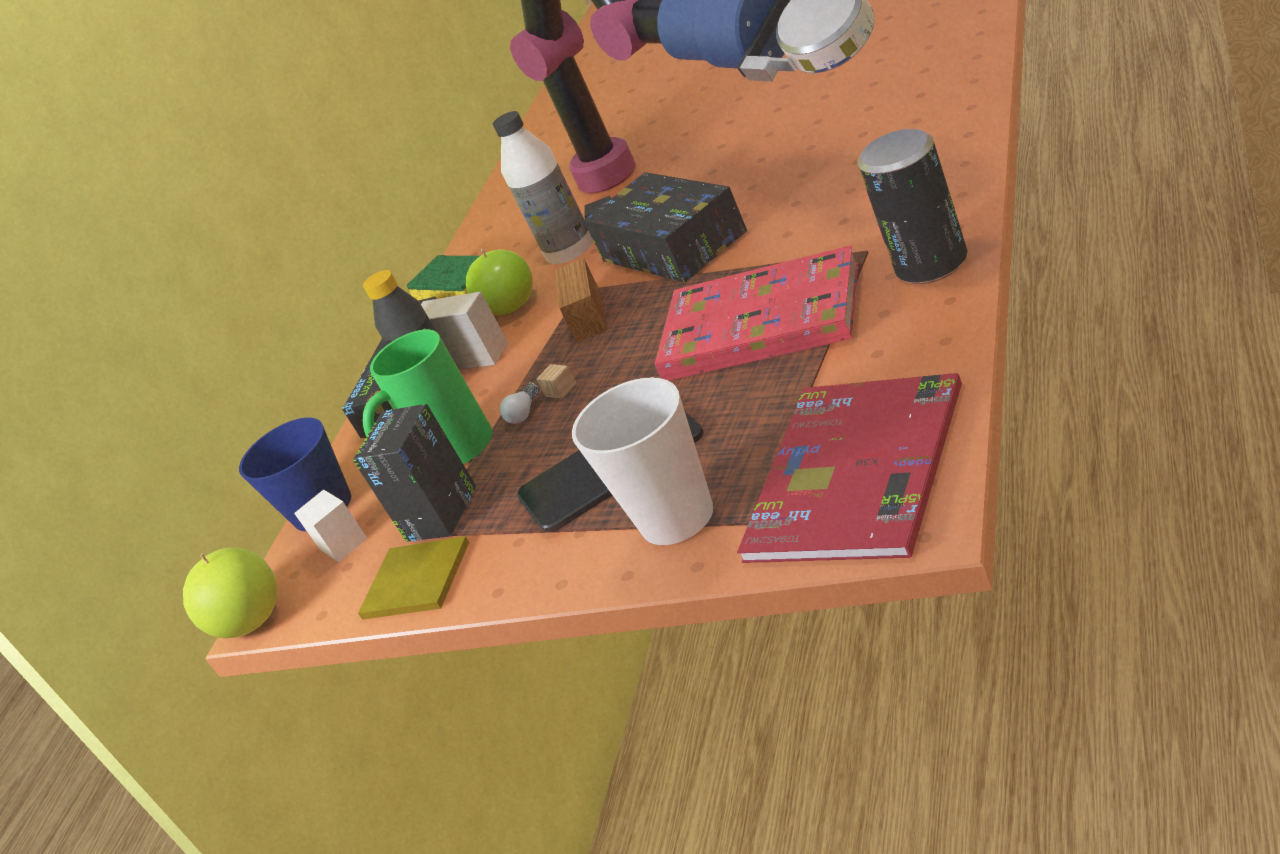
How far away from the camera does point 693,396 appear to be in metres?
1.262

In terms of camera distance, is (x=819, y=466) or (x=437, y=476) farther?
(x=437, y=476)

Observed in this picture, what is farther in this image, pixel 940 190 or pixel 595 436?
pixel 940 190

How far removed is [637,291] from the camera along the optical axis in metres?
1.451

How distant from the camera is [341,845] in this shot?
1651mm

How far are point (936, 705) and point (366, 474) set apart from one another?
1198 mm

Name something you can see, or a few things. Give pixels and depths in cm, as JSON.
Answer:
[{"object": "tile", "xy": [414, 578], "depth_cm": 120.2}, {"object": "cup", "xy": [649, 465], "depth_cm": 105.7}]

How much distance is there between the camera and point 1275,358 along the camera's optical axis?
243.2 cm

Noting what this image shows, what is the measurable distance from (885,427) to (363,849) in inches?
36.13

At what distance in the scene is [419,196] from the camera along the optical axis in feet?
6.671

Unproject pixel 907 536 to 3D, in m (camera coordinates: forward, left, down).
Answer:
(1.004, -0.187, 0.076)

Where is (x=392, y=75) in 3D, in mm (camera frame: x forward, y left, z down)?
(2019, 347, -493)

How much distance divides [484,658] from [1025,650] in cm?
80.7

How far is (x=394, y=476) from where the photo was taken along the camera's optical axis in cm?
120.6

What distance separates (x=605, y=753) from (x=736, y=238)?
3.587 feet

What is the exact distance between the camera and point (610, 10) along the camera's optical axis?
4.685ft

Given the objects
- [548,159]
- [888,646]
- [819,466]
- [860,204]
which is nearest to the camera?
[819,466]

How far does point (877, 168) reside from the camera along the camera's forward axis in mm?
1202
